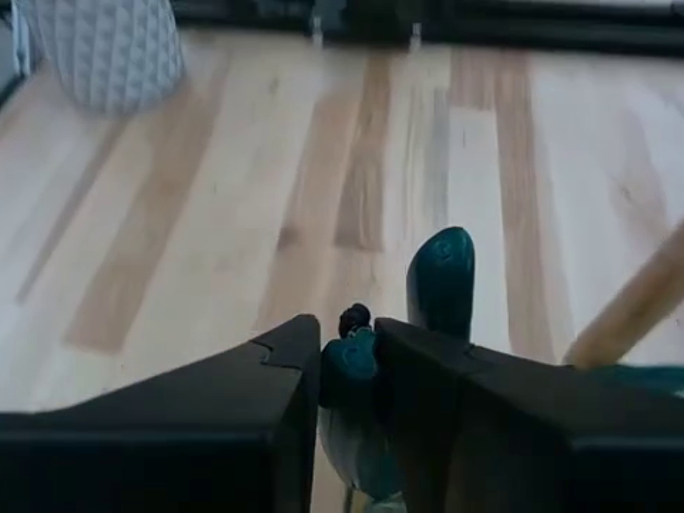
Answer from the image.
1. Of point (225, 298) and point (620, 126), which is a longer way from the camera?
The more distant is point (620, 126).
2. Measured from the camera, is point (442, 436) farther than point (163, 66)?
No
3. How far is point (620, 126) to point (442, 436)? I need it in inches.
Straight line: 19.1 in.
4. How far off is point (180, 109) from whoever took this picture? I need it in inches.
Maybe 17.7 in.
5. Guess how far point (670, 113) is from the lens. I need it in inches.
Somewhere near 18.4 in.
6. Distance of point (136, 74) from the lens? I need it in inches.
It's roughly 16.8 in from the lens.
